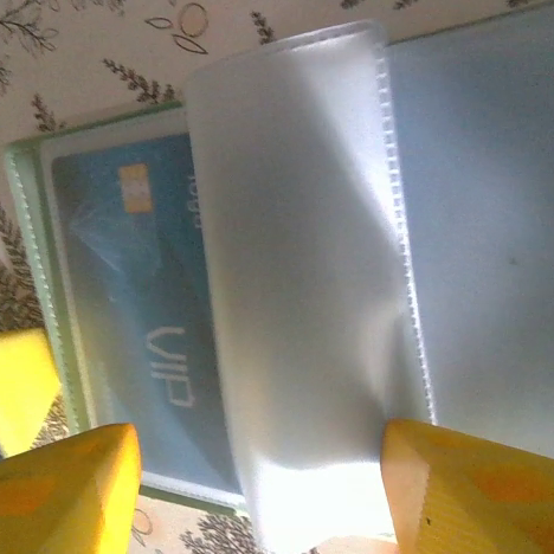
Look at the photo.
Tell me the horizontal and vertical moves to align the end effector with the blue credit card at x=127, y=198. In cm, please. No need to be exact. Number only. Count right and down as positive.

(-3, -4)

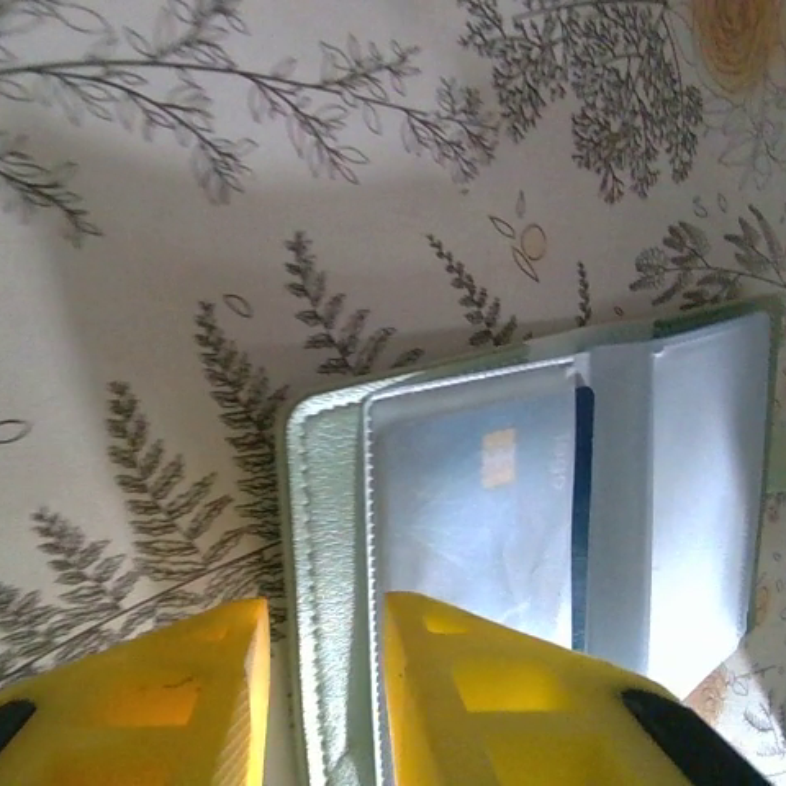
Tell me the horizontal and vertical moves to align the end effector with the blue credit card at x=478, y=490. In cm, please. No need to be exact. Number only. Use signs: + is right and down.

(3, 0)

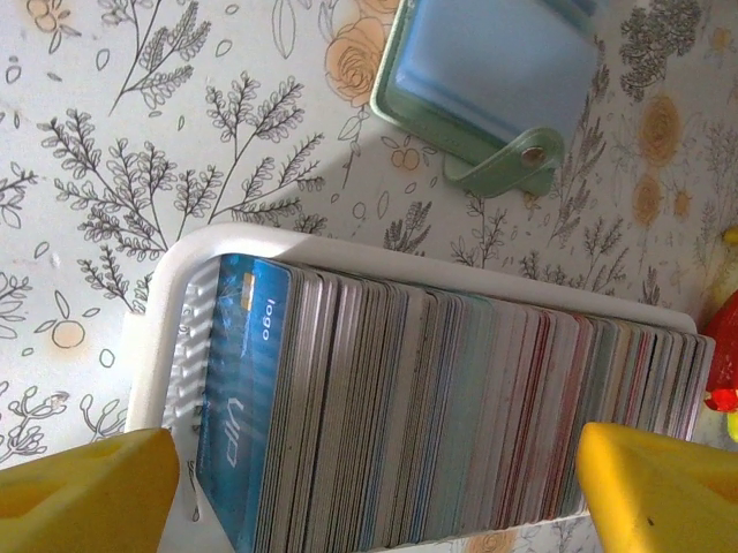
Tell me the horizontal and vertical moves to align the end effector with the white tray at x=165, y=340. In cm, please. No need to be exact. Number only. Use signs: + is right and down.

(-6, -1)

